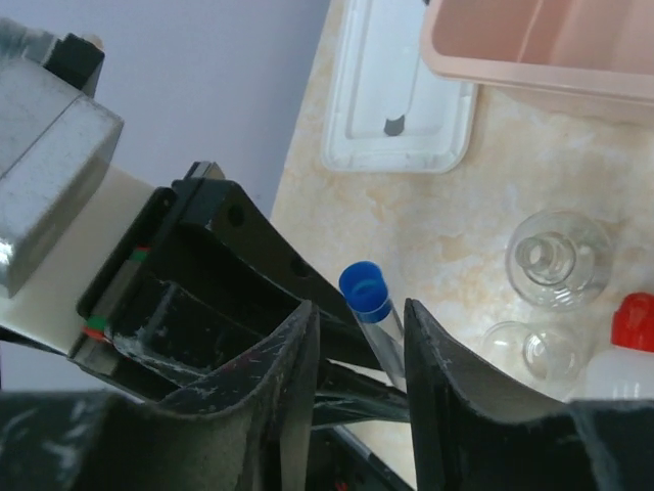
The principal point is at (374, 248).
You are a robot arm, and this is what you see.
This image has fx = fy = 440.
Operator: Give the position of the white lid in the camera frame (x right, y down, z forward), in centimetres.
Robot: (1.9, -17.7, 51.8)
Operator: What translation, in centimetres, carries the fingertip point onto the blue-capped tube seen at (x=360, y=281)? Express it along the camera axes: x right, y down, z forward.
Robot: (0.0, -1.1, -2.8)
